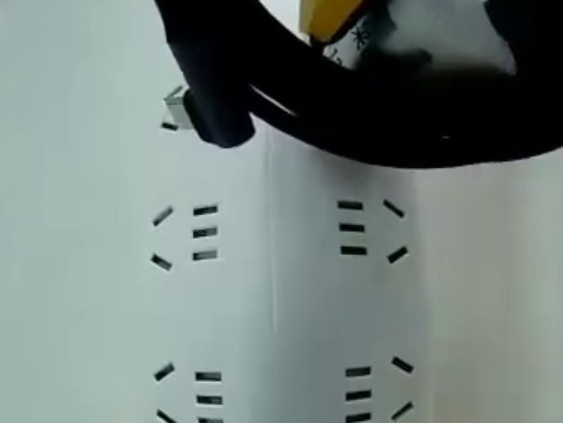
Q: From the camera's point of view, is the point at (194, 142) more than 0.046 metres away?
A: Yep.
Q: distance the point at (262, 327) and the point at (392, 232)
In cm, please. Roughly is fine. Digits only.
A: 4
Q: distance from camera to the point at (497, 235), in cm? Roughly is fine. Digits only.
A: 13
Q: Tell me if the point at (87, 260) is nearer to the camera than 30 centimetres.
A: Yep.
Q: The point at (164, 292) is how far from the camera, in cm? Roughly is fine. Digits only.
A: 9
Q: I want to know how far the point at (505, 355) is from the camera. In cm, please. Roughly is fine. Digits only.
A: 11
